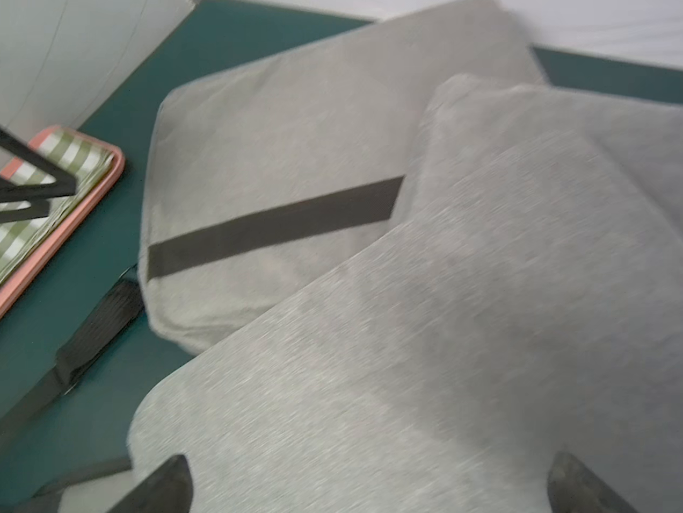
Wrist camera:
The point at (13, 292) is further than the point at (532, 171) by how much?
Approximately 24.9cm
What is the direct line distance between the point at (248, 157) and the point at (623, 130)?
Approximately 31.6cm
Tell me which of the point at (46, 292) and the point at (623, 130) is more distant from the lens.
The point at (46, 292)
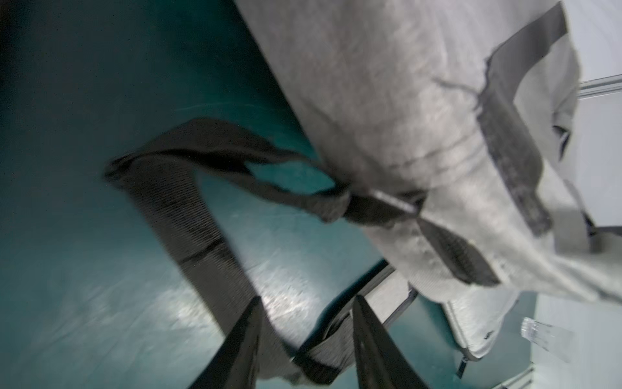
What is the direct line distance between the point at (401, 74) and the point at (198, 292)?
Approximately 15.8cm
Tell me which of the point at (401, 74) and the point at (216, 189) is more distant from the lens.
The point at (216, 189)
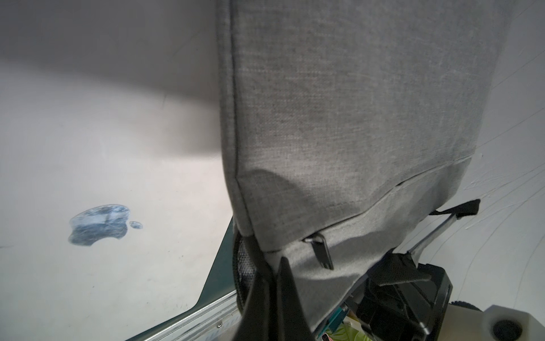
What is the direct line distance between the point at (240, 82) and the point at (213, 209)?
Approximately 13.3cm
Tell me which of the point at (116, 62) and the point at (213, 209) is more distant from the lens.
The point at (213, 209)
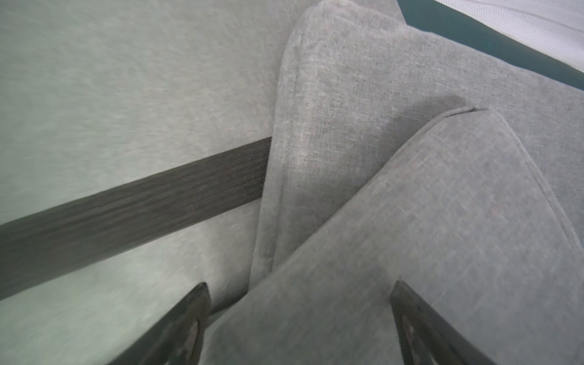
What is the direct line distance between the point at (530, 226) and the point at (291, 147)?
Approximately 14.3cm
